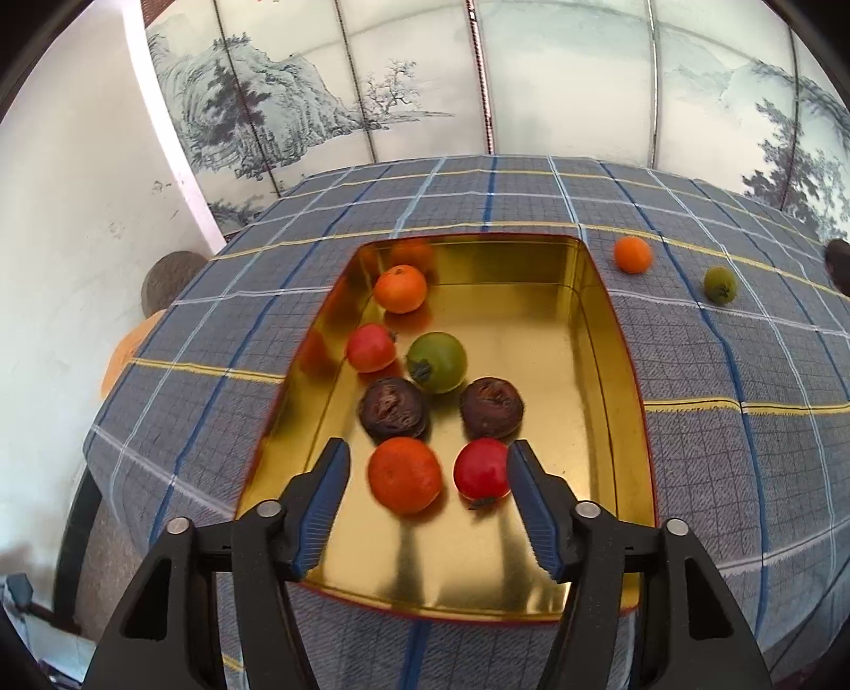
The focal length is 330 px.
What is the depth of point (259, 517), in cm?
6.8
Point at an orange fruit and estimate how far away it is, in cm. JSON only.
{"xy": [405, 477], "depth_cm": 14.1}
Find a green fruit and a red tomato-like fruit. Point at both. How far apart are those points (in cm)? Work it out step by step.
Green fruit: at (435, 360), depth: about 18.2 cm
Red tomato-like fruit: at (370, 351), depth: about 20.4 cm
Difference in the image plane: about 4.1 cm
Depth difference = 20.4 - 18.2 = 2.2 cm
Distance = sqrt(difference in the image plane^2 + depth difference^2) = sqrt(4.1^2 + 2.2^2) = 4.7 cm
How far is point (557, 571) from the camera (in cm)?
6.2
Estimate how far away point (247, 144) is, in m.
1.028
